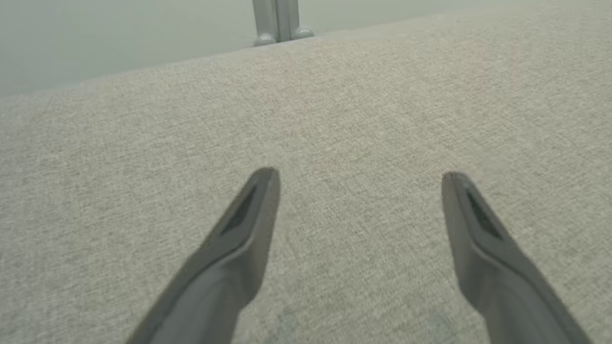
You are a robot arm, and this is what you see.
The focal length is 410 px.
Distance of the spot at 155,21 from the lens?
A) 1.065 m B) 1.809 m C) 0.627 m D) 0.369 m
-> C)
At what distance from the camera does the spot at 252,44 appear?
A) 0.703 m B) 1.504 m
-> A)
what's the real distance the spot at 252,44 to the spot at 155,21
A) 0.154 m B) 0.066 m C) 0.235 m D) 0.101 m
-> A)
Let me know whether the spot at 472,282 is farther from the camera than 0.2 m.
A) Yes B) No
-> B)
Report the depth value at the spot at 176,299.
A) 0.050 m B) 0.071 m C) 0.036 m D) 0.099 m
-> B)
